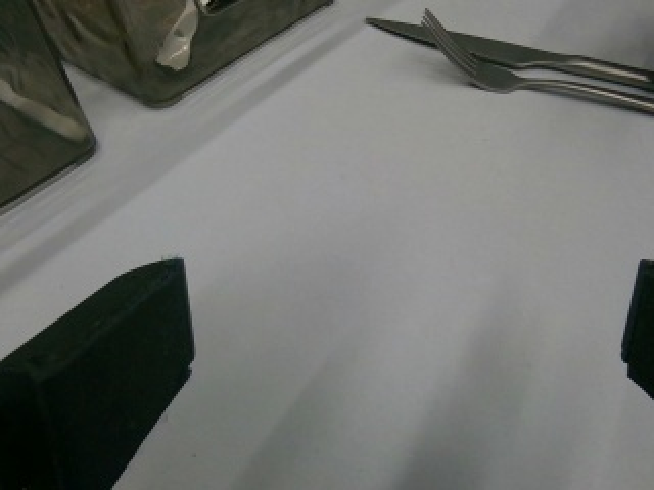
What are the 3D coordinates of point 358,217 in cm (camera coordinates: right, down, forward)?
(1.3, -1.1, 17.7)

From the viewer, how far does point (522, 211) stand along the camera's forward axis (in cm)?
18.0

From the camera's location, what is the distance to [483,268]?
0.535ft

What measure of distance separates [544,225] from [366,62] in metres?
0.134

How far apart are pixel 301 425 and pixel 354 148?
0.401 ft

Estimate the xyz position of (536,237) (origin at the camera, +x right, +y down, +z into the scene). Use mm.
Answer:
(85, -3, 172)

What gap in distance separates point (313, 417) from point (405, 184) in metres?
0.103

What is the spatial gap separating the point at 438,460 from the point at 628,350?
0.220ft

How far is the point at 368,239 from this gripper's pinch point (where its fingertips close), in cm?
5.9

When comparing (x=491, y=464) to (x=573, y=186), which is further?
(x=573, y=186)

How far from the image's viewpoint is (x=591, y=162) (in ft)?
0.653

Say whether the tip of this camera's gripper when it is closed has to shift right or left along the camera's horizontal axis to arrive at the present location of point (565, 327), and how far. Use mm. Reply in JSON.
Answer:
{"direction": "right", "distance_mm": 63}

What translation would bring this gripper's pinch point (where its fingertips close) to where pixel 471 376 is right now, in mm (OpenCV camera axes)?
(26, 35, 26)

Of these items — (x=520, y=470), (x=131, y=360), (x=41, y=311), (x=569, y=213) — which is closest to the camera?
(x=131, y=360)

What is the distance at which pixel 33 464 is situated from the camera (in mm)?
57

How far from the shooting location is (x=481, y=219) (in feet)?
0.582

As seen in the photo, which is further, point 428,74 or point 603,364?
point 428,74

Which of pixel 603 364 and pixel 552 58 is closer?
pixel 603 364

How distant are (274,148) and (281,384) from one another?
0.107 metres

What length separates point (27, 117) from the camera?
16.5 cm

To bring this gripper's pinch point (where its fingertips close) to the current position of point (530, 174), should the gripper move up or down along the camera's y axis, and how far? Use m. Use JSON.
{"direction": "up", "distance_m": 0.040}

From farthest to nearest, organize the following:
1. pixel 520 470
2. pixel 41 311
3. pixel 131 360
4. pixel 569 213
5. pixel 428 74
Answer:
pixel 428 74 → pixel 569 213 → pixel 41 311 → pixel 520 470 → pixel 131 360

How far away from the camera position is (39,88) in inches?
6.48

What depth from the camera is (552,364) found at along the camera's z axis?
14.1 centimetres

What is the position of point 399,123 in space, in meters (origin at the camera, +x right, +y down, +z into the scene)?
(0.036, -0.059, 0.213)

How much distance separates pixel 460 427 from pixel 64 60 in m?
0.247

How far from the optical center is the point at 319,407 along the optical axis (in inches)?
5.23
